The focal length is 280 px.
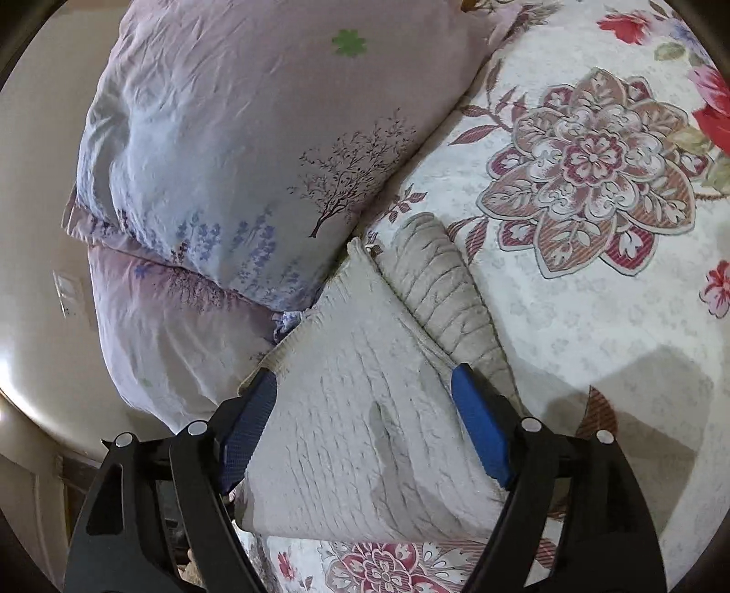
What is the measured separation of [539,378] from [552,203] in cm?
8.9

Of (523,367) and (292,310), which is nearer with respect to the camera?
(523,367)

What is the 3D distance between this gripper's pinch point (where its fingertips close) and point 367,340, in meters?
0.08

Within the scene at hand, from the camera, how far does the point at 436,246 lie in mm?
166

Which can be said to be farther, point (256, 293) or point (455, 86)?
point (256, 293)

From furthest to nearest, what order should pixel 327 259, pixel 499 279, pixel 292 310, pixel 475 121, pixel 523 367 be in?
1. pixel 292 310
2. pixel 327 259
3. pixel 475 121
4. pixel 499 279
5. pixel 523 367

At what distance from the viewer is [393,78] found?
0.518ft

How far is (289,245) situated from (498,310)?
197 millimetres

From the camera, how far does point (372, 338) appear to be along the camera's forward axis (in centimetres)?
20.5

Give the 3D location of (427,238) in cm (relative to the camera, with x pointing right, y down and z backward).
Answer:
(3.9, -3.7, -17.2)

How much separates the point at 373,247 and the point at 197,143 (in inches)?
6.93

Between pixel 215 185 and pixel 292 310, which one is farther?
pixel 292 310

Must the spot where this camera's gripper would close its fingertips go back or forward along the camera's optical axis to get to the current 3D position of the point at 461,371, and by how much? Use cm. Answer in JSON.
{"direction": "back", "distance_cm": 2.1}

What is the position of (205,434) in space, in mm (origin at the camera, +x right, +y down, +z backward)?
(-48, 41, -66)

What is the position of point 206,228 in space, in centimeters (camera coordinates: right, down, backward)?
(-14.9, -6.4, -22.8)

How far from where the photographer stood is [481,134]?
16.6 cm

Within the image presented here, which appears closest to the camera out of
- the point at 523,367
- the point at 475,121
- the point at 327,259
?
the point at 523,367

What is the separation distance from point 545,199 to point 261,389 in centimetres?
16.4

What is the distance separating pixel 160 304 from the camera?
290 millimetres

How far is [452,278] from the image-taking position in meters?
0.15

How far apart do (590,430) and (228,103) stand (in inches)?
10.72

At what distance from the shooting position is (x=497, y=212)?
14.7 centimetres

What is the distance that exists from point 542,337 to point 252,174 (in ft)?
0.72

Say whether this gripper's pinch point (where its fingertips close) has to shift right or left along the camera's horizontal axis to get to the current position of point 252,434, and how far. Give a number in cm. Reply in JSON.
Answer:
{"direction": "left", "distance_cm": 4.2}

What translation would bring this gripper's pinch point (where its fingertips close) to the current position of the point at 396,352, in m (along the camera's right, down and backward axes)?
(0.019, -0.001, -0.049)

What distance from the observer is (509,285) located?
132 millimetres

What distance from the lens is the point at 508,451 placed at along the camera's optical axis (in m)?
0.07
